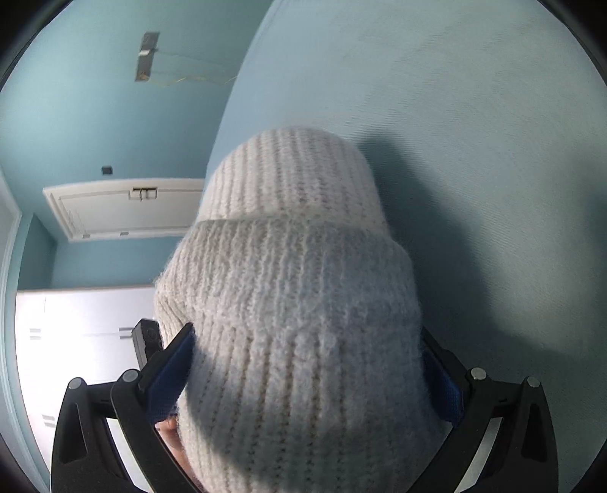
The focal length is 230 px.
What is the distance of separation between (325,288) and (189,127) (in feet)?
5.888

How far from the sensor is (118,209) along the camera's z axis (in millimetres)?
1745

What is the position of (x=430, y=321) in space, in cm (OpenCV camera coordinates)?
(8.2, 4.1, 12.9)

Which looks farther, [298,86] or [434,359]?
[298,86]

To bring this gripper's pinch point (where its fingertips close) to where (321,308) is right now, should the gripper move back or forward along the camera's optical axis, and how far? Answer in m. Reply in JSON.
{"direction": "back", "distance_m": 0.054}

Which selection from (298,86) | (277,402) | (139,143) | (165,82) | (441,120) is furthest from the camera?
(139,143)

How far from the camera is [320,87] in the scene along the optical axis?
194 mm

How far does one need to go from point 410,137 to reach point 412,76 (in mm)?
49

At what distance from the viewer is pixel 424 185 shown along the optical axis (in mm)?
127

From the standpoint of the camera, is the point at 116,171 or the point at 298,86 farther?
the point at 116,171

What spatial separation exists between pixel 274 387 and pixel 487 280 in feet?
0.390

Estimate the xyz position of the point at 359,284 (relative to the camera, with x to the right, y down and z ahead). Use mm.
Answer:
(20, 10, 82)

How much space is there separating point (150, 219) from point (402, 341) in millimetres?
2636

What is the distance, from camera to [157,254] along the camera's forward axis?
2329 millimetres

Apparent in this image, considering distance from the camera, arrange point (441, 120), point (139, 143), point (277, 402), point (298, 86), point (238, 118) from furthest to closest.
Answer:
point (139, 143) → point (238, 118) → point (298, 86) → point (441, 120) → point (277, 402)

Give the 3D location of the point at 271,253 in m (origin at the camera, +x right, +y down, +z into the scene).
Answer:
(-0.012, -0.002, 0.085)

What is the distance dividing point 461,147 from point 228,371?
161 millimetres

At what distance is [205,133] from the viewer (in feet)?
4.740

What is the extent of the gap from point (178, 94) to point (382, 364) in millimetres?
1718

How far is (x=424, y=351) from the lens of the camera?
0.087 m

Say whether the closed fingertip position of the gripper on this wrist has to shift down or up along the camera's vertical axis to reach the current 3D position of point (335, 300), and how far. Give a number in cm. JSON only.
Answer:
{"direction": "up", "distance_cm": 2.2}

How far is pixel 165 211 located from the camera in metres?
2.058

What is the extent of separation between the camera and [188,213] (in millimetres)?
2199

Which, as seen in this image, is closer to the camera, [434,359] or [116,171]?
[434,359]

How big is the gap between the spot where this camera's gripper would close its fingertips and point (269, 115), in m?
0.313

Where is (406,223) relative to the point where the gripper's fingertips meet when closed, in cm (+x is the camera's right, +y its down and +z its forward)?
(6.8, -5.9, 1.3)

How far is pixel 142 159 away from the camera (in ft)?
4.627
